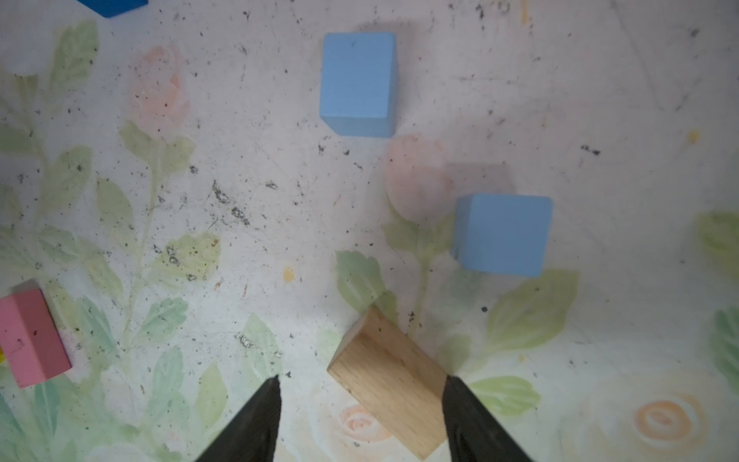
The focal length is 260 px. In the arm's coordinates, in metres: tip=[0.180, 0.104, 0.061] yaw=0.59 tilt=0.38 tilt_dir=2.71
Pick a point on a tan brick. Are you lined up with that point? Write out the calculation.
Tan brick: at (390, 388)
Going straight down, the gripper lands at: (371, 350)
Offset right in the picture ≈ 0.008 m
Offset up in the picture ≈ -0.016 m
Picture right, in the arm's axes = (cos(yaw), sin(yaw)) = (cos(0.59), sin(0.59)) = (0.831, 0.556)
Picture up, in the arm's axes = (-sin(yaw), cos(yaw)) = (-0.556, 0.831)
Move = offset right · picture right + offset up · picture up = 0.008 · (0.831, 0.556) + (-0.016) · (-0.556, 0.831) = (0.016, -0.009) m
Target = tip + move = (0.180, 0.104) + (0.016, -0.009) = (0.196, 0.095) m
Length of the move = √(0.016² + (-0.009)²) = 0.018 m
Lined up (within 0.02 m)? 0.018 < 0.02, so yes
